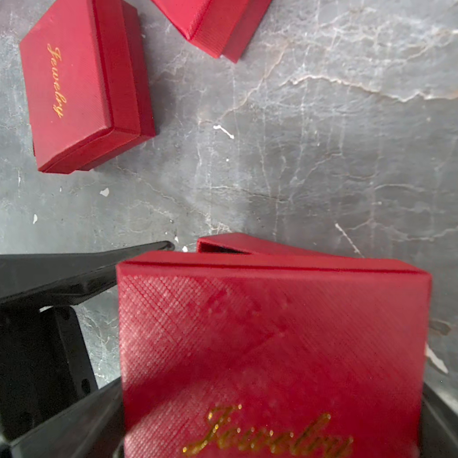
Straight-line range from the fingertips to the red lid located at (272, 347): 2.7 centimeters.
